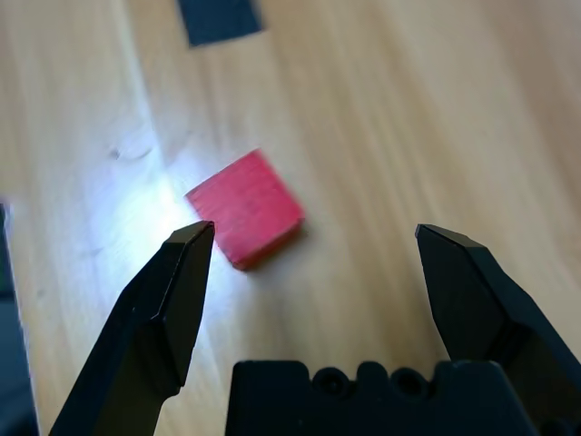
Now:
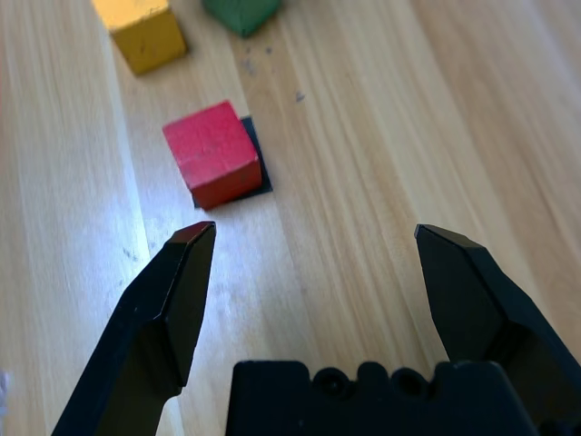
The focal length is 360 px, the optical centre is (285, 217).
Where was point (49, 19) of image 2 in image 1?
out of view
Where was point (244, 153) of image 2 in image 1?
moved
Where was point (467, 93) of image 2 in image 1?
out of view
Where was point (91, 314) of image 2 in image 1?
[84, 149]
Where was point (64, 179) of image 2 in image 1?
[48, 32]
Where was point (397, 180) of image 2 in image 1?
[378, 20]
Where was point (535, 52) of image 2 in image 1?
out of view
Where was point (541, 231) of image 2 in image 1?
[521, 59]
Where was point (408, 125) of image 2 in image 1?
out of view
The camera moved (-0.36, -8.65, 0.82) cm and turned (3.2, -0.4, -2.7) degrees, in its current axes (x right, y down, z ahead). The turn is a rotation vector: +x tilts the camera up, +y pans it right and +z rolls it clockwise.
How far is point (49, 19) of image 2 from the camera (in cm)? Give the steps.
Match in image 1: out of view, so can't triangulate
Estimated depth: about 25.8 cm
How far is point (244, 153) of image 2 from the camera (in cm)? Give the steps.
Match in image 1: it moved, so can't triangulate
Estimated depth: about 19.1 cm
